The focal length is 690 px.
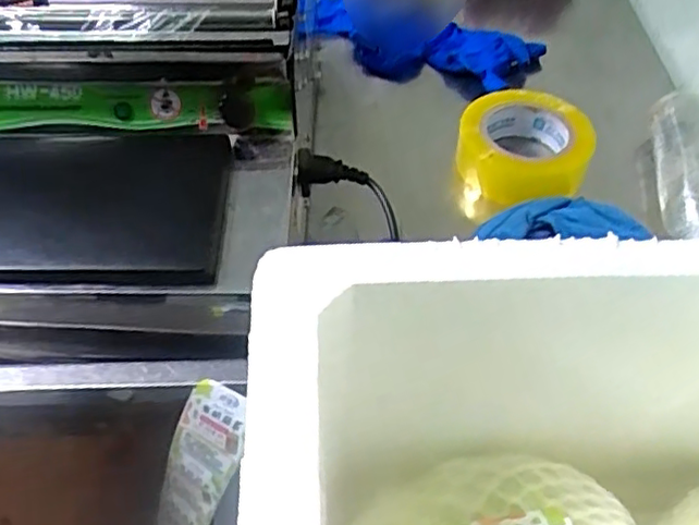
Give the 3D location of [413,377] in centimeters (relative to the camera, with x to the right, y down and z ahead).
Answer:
(3.2, 5.8, 34.8)

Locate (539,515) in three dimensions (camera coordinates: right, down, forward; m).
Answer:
(0.101, 0.134, 0.365)

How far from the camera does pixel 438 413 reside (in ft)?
1.25

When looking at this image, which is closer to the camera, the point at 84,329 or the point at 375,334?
the point at 375,334

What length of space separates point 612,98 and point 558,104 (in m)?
0.14

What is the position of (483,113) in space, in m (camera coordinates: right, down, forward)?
(0.128, -0.141, 0.656)

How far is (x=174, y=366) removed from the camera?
49.2 cm

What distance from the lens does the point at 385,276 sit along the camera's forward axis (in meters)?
0.29

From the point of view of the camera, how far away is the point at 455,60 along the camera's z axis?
0.74 meters

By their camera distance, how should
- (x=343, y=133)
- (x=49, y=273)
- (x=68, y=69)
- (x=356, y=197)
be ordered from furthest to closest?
(x=343, y=133), (x=356, y=197), (x=68, y=69), (x=49, y=273)

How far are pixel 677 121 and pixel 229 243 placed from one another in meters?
0.42

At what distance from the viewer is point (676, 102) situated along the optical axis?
2.094 ft

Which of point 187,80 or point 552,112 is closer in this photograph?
point 187,80

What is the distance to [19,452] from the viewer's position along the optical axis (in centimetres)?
80.8

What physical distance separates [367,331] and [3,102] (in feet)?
1.22

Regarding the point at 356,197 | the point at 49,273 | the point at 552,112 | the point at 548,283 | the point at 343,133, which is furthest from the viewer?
the point at 343,133

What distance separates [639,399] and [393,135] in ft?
1.54

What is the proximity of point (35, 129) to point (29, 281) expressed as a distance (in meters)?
0.15

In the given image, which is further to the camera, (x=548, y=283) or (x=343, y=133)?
(x=343, y=133)

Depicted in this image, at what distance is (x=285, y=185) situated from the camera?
49.7 centimetres

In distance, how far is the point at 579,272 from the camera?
0.29 m

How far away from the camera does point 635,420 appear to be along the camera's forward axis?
402 millimetres

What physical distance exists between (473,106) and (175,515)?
1.528 feet
